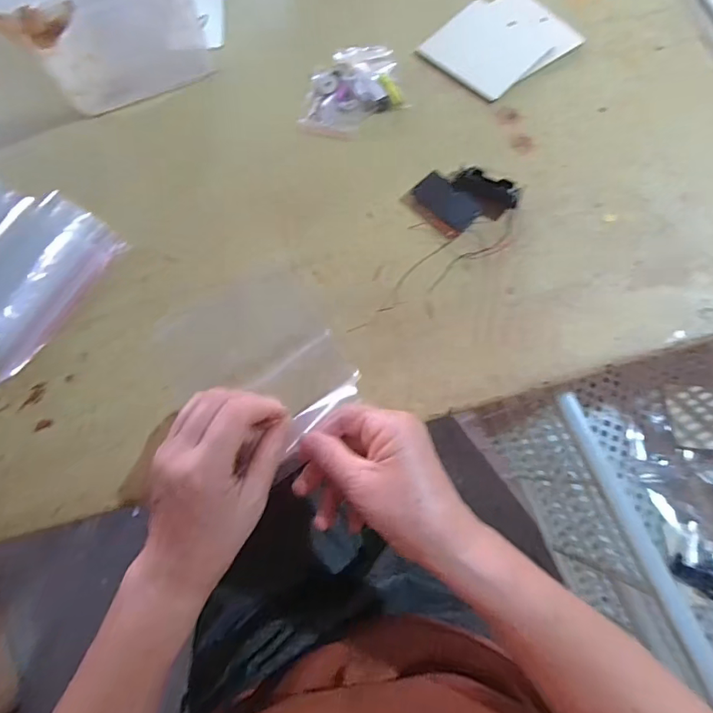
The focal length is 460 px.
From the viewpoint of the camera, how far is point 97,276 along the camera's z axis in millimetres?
387

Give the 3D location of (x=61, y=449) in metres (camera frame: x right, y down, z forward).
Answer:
(-0.224, 0.067, 0.358)

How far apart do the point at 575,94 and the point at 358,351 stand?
1.092 ft

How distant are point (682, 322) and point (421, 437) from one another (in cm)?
23.3

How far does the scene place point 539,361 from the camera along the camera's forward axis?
0.368m

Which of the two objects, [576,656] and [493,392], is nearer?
[576,656]

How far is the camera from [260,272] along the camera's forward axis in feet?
1.272

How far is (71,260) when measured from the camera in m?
0.389

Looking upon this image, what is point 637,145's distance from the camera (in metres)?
0.413

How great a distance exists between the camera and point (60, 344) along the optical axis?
372mm

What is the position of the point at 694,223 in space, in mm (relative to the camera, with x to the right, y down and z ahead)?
(291, -118, 396)

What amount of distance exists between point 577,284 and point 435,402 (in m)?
0.157

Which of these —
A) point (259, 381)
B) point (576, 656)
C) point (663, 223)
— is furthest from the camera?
point (663, 223)

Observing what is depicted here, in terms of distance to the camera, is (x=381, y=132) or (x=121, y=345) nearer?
(x=121, y=345)

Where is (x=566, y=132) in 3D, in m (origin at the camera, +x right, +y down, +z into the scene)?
(0.198, -0.214, 0.417)

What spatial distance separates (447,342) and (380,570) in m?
0.226

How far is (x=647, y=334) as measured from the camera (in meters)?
0.372

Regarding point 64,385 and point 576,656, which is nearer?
point 576,656

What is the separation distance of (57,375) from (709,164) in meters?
0.587

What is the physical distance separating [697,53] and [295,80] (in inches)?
15.98

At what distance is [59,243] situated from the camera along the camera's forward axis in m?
0.391

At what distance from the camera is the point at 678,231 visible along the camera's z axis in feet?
1.296

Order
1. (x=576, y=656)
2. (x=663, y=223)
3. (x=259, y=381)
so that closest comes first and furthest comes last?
1. (x=576, y=656)
2. (x=259, y=381)
3. (x=663, y=223)
